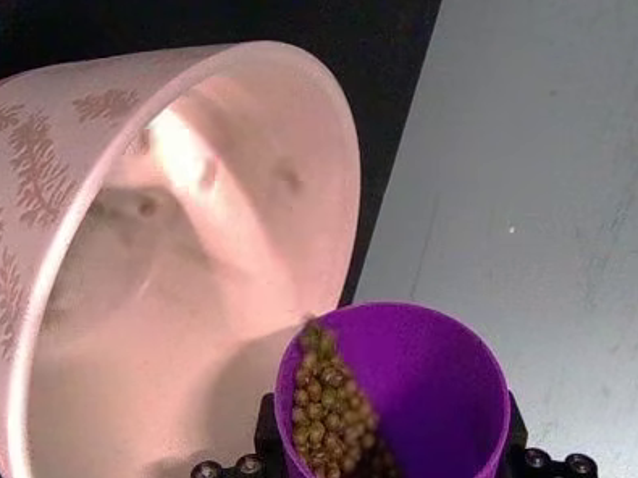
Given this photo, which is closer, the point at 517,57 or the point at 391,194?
the point at 517,57

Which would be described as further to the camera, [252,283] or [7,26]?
[252,283]

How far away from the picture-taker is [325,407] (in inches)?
6.57

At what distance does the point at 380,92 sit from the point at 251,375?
0.223 m

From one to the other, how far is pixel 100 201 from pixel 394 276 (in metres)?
0.579

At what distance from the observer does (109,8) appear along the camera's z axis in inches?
8.08

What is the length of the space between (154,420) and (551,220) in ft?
1.875

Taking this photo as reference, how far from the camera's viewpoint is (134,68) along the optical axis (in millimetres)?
145

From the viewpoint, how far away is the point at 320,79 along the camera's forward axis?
0.576 feet

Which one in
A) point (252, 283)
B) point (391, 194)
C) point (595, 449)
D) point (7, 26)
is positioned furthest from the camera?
point (391, 194)

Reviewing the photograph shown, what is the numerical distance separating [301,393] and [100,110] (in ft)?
0.272

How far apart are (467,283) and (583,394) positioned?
16.5 cm

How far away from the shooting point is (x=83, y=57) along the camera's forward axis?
20.3 centimetres

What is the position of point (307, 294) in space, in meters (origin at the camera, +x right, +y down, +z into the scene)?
(-0.004, 0.020, 0.236)

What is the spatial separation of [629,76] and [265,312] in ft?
1.905

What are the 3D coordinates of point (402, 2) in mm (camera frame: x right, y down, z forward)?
(53, -149, 387)

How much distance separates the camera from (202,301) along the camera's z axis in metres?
0.238

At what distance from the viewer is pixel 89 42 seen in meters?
0.203

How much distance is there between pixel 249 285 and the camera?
238mm

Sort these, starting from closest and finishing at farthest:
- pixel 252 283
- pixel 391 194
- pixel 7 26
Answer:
pixel 7 26 → pixel 252 283 → pixel 391 194

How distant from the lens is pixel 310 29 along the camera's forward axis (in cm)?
30.9

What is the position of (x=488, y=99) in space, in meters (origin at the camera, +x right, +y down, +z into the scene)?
(0.196, -0.162, 0.718)

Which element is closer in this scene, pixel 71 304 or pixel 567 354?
pixel 71 304
